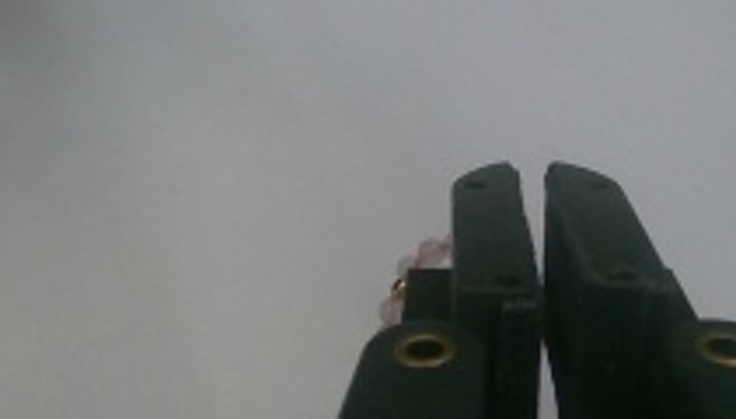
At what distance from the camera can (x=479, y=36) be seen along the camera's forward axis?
0.279m

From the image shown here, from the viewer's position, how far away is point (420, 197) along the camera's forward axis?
0.790 ft

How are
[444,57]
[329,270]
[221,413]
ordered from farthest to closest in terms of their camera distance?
[444,57], [329,270], [221,413]

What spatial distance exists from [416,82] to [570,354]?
197 millimetres

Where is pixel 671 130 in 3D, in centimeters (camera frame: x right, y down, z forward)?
(10.8, -2.8, 25.9)

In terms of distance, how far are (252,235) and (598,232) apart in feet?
0.530

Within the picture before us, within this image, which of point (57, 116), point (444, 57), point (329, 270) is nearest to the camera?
point (329, 270)

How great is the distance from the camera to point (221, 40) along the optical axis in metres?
0.271

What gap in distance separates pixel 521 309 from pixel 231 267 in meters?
0.160

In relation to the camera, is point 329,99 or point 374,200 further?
point 329,99

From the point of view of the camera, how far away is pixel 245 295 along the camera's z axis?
8.71 inches

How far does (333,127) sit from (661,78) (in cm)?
12.4

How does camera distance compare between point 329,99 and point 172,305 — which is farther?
point 329,99

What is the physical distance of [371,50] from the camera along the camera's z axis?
0.272 metres

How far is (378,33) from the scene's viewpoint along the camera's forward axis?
0.910 feet

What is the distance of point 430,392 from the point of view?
0.065 meters

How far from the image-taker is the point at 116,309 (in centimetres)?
21.8

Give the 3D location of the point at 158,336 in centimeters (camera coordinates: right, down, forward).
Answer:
(-5.6, 3.4, 21.4)

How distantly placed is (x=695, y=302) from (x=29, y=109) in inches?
8.57

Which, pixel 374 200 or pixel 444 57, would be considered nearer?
pixel 374 200

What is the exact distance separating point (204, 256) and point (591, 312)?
0.554ft

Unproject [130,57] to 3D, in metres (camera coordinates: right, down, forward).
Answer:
(-0.080, -0.052, 0.265)

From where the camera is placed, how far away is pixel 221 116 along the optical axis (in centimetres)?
25.4
